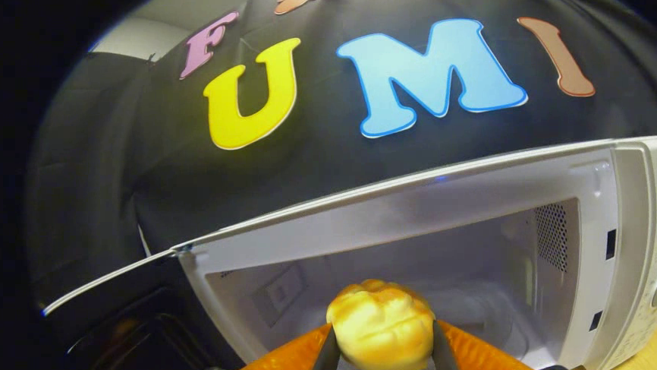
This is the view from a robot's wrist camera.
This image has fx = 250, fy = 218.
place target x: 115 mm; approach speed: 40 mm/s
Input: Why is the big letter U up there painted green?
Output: The letter U is actually yellow, not green.
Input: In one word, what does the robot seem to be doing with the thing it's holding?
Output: Loading
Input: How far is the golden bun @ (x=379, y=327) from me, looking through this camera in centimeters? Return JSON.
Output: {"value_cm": 10.5}
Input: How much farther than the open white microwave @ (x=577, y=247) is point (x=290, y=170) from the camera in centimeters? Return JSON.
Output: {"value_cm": 41.1}
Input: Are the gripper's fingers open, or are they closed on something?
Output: The gripper is closed around a golden, bread-like item.
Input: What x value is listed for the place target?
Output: 115 mm
